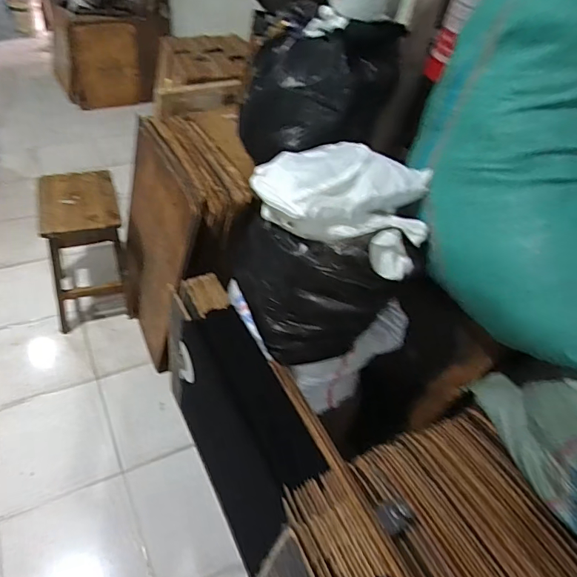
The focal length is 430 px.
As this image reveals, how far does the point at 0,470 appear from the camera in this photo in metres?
1.330

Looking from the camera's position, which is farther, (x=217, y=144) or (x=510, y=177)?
(x=217, y=144)

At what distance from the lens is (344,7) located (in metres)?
1.300

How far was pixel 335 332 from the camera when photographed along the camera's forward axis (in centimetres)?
111.4

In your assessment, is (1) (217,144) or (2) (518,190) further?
(1) (217,144)

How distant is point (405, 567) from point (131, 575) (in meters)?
0.848

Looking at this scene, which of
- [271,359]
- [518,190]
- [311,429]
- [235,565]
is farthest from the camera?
[235,565]

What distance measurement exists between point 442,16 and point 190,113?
2.944 feet

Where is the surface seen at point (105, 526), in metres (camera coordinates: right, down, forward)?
(-0.591, 0.758, 1.296)

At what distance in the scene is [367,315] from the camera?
1.118 metres

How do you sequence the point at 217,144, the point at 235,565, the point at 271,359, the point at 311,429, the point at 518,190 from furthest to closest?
the point at 217,144
the point at 235,565
the point at 271,359
the point at 311,429
the point at 518,190

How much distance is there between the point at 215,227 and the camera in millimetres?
1324

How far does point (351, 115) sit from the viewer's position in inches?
50.47

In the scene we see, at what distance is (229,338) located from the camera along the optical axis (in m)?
1.005

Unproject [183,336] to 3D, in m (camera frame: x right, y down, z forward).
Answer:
(-0.332, 0.146, 1.283)

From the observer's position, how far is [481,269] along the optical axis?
3.191 feet

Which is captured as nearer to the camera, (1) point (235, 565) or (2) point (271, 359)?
(2) point (271, 359)

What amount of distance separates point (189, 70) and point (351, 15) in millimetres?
1099

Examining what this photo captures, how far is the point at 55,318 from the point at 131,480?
79.5 cm

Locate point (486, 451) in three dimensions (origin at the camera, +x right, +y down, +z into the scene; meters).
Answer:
(0.436, 0.373, 1.075)

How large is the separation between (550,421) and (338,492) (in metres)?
0.433

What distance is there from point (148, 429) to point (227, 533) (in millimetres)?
457

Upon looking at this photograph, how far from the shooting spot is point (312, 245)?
99.6 centimetres
